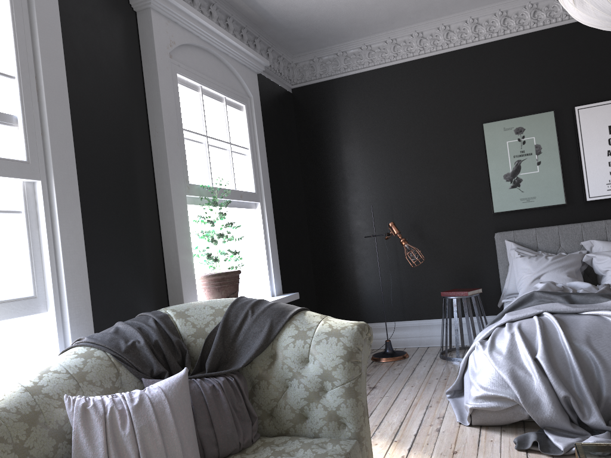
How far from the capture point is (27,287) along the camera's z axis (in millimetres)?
2825

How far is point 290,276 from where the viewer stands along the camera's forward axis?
20.7 ft

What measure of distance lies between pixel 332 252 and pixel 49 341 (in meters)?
4.42

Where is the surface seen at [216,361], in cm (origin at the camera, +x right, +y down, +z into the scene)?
(-46, 62, 271)

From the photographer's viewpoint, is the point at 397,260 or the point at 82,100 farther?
the point at 397,260

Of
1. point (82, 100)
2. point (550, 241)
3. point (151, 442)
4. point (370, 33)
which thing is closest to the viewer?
point (151, 442)

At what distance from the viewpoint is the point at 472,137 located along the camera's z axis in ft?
20.6

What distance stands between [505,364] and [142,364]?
238 centimetres

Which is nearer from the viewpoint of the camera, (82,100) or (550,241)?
(82,100)

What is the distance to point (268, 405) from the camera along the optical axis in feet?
9.00

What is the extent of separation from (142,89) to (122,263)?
1382 mm

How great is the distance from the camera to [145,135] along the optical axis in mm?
3991

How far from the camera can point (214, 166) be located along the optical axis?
15.5 feet

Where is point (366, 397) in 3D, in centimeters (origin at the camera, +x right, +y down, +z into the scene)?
(31, 80, 268)

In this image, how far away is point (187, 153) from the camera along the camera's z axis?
434 centimetres

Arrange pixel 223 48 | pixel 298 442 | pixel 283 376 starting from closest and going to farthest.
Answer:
pixel 298 442 → pixel 283 376 → pixel 223 48

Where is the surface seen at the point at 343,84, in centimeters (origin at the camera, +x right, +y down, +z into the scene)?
(50, -200, 683)

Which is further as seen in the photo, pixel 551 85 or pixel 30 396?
pixel 551 85

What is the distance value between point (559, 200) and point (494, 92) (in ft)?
4.76

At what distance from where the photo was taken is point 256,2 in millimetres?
5355

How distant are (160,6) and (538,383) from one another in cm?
381

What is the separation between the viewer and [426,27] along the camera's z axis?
6360mm

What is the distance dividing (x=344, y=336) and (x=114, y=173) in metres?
2.00
